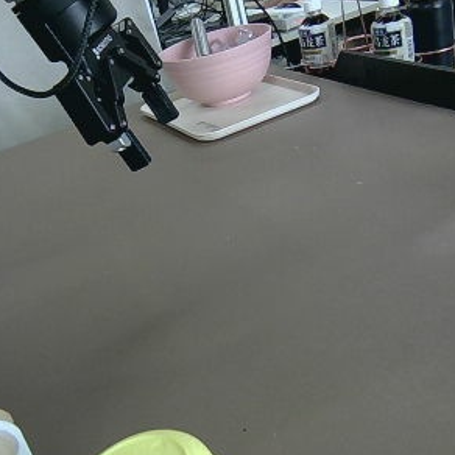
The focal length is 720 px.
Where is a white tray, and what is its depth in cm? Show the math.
Location: (278, 95)
Endpoints: (170, 126), (318, 87)
Span in pixels = sqrt((318 - 170)^2 + (126 - 87)^2) = 153 px
Real span ≈ 24.7 cm
Distance from the camera = focal length * real span / span in pixels = 720 * 24.7 / 153 = 116.2 cm
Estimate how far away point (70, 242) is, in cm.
87.1
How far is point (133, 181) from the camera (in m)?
1.008
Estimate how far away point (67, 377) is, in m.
0.614
